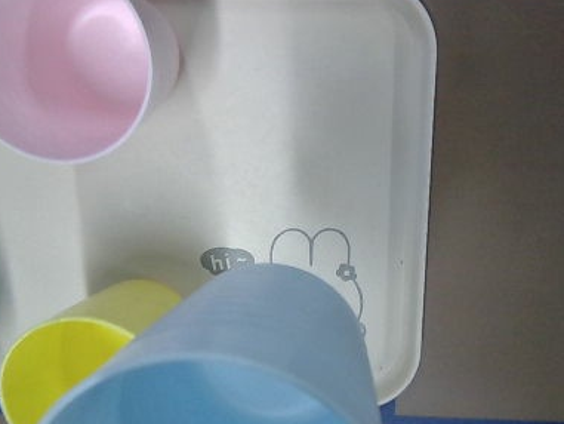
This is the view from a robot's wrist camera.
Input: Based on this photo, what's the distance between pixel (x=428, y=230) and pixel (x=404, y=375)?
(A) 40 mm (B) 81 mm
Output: B
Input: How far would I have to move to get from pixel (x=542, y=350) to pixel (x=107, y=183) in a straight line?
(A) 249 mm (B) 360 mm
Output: A
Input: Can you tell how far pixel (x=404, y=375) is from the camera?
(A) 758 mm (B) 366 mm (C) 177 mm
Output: B
